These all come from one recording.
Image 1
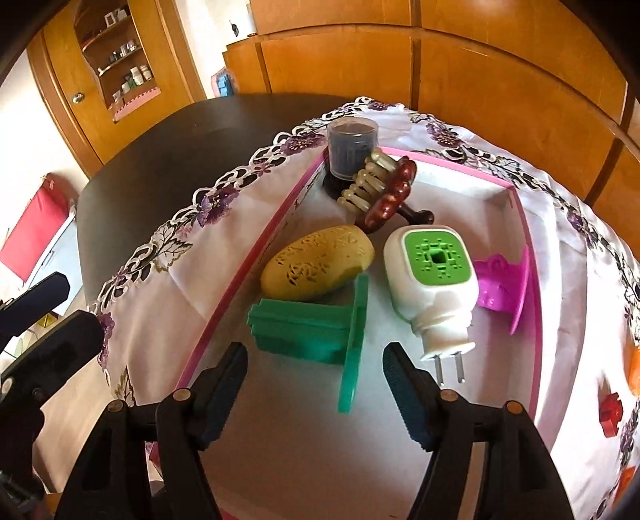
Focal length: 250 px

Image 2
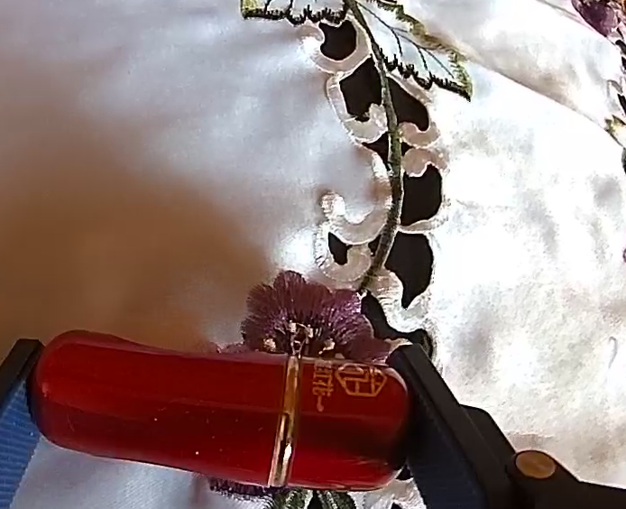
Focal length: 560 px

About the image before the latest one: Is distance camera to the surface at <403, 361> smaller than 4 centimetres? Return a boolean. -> False
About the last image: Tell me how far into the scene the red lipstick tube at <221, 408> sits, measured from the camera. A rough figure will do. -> The depth is 10 centimetres.
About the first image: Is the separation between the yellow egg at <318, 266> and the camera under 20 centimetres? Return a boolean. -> True
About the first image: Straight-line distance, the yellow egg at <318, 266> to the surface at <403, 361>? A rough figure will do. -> roughly 7 centimetres
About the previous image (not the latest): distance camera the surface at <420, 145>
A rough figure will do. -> Around 25 centimetres.
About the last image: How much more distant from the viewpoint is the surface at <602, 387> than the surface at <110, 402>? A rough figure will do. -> Roughly 8 centimetres farther from the camera.
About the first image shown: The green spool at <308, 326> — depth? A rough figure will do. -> The depth is 12 centimetres.
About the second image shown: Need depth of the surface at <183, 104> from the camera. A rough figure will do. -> 15 centimetres, roughly.
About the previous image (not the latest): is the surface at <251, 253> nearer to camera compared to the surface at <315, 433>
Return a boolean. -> False
